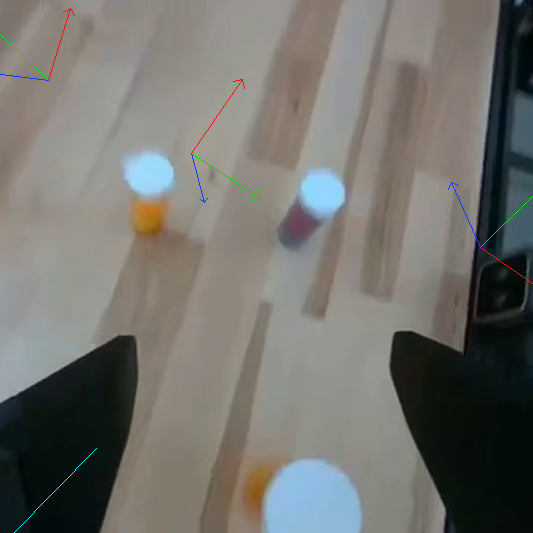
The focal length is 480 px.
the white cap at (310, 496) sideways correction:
Right 3 cm.
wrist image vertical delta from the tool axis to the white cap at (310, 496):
Down 12 cm.
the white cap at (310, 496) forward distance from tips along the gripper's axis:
8 cm.
